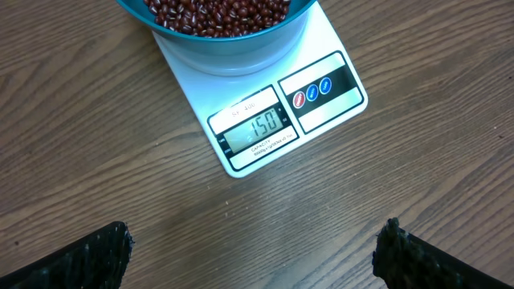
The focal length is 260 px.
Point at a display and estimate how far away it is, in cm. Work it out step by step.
Location: (263, 124)
Endpoints: (228, 143), (278, 117)
Size in the image = sqrt((278 - 228)^2 + (143 - 117)^2) = 56 px
Physical size ≈ 5.1 cm
Depth = focal length * physical size / size in the image = 260 * 5.1 / 56 = 23.7 cm
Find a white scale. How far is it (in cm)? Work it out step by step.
Location: (268, 100)
Endpoints: (193, 108), (335, 33)
Size in the image = sqrt((335 - 193)^2 + (108 - 33)^2) = 161 px
Physical size ≈ 14.9 cm
Depth = focal length * physical size / size in the image = 260 * 14.9 / 161 = 24.1 cm
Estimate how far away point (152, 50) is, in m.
0.256
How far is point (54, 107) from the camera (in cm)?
24.6
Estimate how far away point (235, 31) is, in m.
0.204
